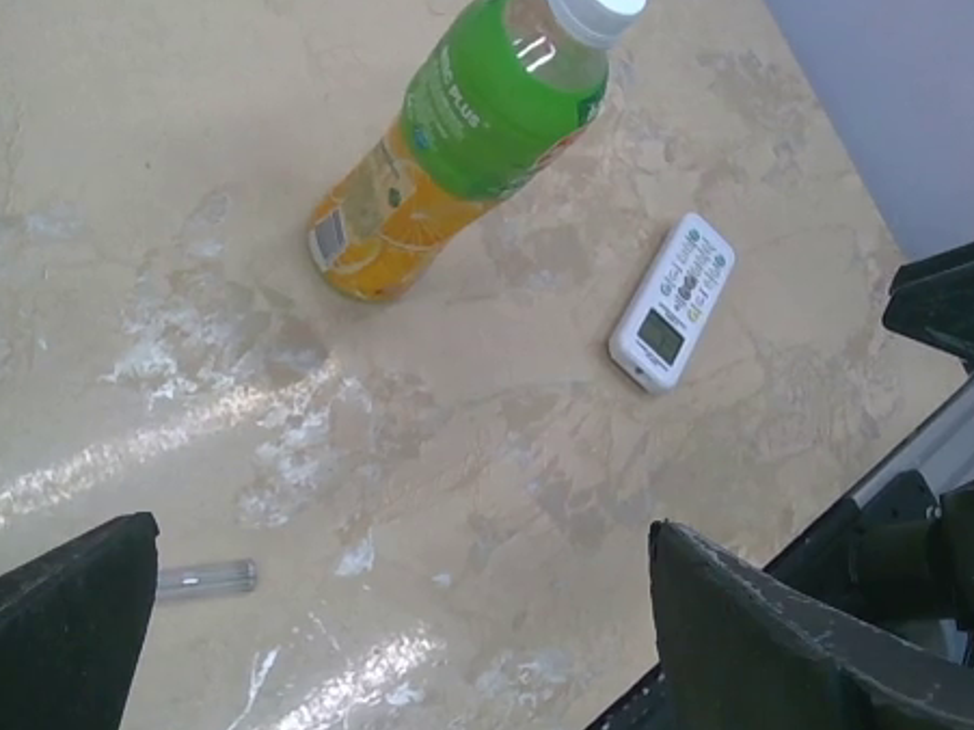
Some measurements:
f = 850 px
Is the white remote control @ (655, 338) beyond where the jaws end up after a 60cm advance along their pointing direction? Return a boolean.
False
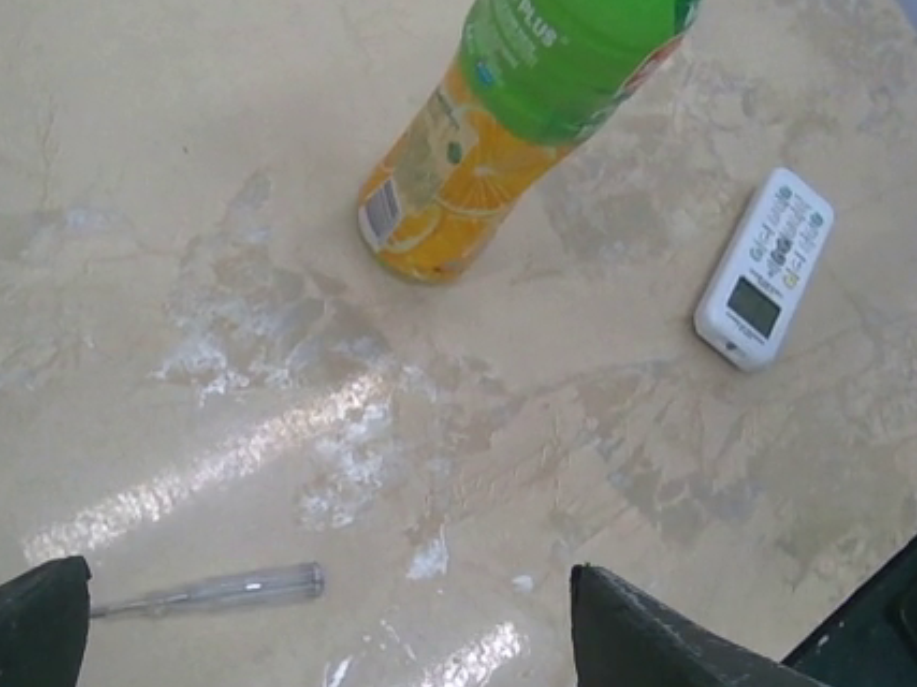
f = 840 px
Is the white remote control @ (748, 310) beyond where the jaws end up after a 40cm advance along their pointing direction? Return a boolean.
False
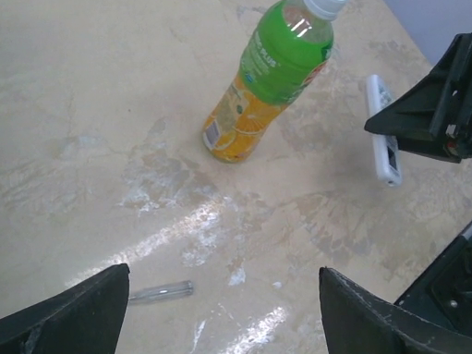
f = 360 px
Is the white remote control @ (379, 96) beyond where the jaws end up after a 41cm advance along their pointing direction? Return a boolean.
False
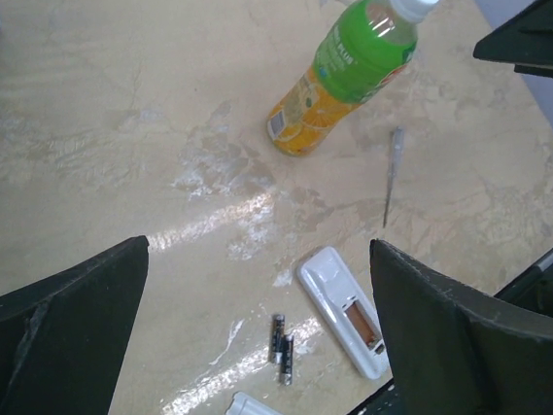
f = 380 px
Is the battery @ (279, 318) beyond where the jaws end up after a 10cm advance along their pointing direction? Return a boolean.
False
